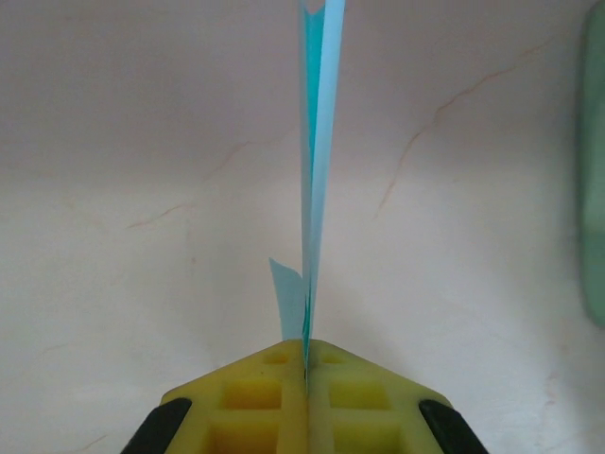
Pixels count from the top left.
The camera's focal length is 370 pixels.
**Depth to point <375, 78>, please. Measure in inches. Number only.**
9.8

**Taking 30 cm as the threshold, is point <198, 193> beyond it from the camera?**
No.

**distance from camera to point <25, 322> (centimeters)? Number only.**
22.5

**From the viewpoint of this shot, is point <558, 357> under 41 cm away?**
Yes.

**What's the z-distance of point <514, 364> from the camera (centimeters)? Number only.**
26.9

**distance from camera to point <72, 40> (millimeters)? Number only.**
224

